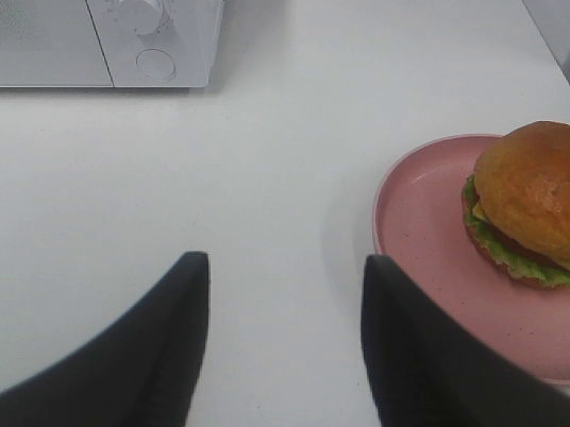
Give me the fingertip distance to the round button at (x=155, y=63).
Options: 42 cm | 19 cm
Answer: 42 cm
how much do we shift the wrist sideways to center the fingers on the burger
Options: right by 17 cm | left by 17 cm
Answer: right by 17 cm
Should you shift left or right to be lined up with the pink plate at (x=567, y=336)?
Options: left | right
Answer: right
Sideways, where's the microwave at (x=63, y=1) compared to the fingertips?
Options: right by 18 cm | left by 18 cm
Answer: left by 18 cm
